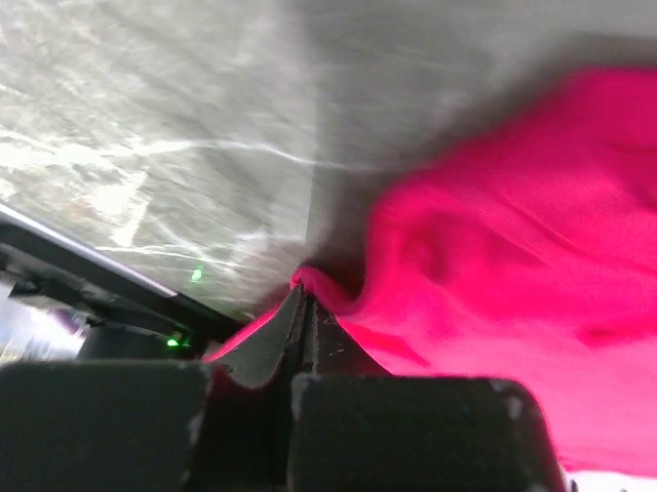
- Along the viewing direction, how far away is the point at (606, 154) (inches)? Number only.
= 3.0
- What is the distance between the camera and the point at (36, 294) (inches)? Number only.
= 8.7
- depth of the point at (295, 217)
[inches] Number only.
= 4.9
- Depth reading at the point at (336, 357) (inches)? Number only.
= 3.3
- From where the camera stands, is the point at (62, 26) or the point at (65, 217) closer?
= point at (62, 26)
